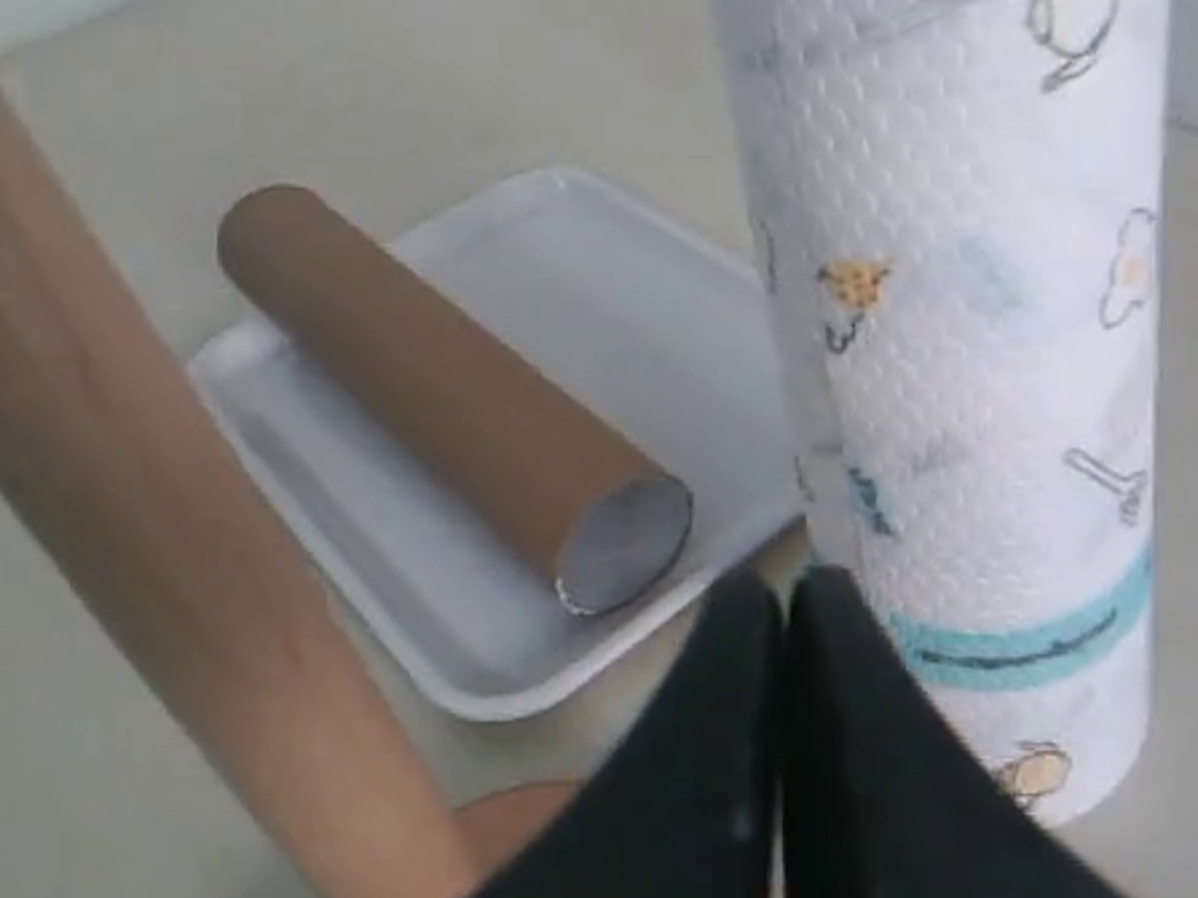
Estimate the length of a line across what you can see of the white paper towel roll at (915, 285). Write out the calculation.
Actual size ~ 7.5 cm
Edges: (770, 285), (1156, 285)
Size in pixels = 1156 - 770 = 386 px
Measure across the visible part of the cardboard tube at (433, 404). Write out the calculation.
Actual size ~ 4.7 cm
Edges: (399, 440), (496, 340)
Size in pixels = sqrt((496 - 399)**2 + (440 - 340)**2) = 139 px
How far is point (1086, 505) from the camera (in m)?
0.273
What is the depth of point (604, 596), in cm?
41.0
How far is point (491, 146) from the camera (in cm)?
67.6
